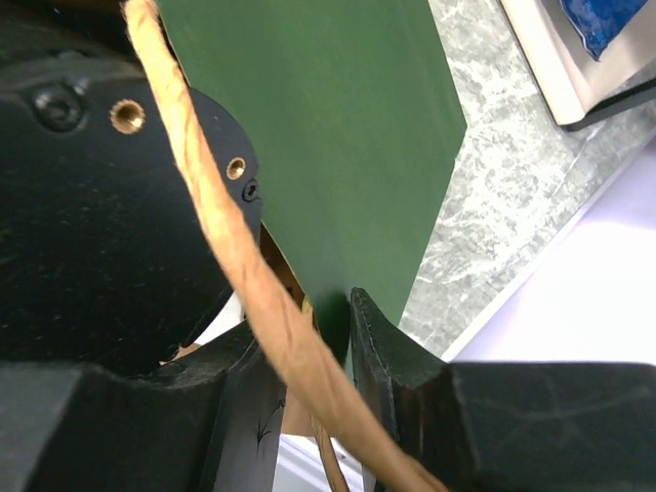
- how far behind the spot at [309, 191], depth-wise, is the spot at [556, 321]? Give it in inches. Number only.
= 12.8
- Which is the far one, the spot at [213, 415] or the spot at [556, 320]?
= spot at [556, 320]
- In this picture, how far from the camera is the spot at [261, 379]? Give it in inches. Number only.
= 3.5
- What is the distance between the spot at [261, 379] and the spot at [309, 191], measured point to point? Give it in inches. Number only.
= 2.7
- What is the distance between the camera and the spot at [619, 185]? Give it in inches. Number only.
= 19.5
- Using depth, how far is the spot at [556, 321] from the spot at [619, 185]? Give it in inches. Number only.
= 7.6
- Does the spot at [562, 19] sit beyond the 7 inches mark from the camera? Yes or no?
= Yes
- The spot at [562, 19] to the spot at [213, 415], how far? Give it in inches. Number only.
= 18.4
